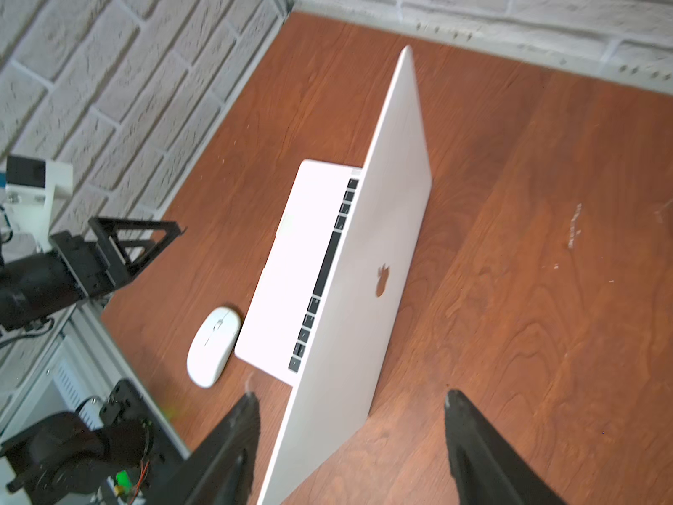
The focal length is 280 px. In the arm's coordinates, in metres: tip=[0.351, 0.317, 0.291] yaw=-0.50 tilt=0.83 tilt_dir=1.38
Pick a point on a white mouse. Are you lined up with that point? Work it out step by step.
White mouse: pixel (213, 342)
Going straight down, the gripper lands at: (428, 366)
Error right in the picture: about -0.310 m
Error up in the picture: about 0.023 m
Picture right, in the arm's axes = (cos(yaw), sin(yaw)) = (cos(-0.50), sin(-0.50)) = (0.878, -0.479)
Picture up, in the arm's axes = (-sin(yaw), cos(yaw)) = (0.479, 0.878)
Move = error right * picture right + error up * picture up = -0.310 * (0.878, -0.479) + 0.023 * (0.479, 0.878) = (-0.261, 0.169) m
Goal = tip + move = (0.351, 0.317) + (-0.261, 0.169) = (0.090, 0.486) m
Length of the move = sqrt((-0.261)^2 + 0.169^2) = 0.311 m
Lined up (within 0.02 m)? 0.311 >= 0.02, so no
